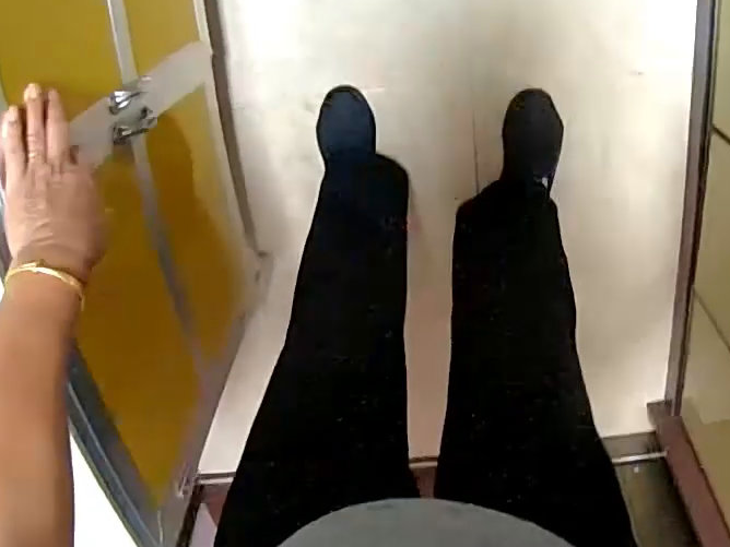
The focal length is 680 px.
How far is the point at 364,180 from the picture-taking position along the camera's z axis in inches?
42.04

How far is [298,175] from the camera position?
1.119m

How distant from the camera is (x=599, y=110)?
3.348ft

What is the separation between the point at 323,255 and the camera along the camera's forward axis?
36.02 inches

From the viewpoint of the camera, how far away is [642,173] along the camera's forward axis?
1056 millimetres

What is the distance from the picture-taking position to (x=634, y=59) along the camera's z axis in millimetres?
958

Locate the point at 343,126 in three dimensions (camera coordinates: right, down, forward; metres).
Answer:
(-0.042, -0.237, 1.086)

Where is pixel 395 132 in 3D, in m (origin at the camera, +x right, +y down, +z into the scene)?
(0.043, -0.227, 1.084)

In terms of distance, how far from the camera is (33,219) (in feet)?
1.419

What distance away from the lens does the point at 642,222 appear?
3.621 ft

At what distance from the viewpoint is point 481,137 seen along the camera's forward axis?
1069 mm
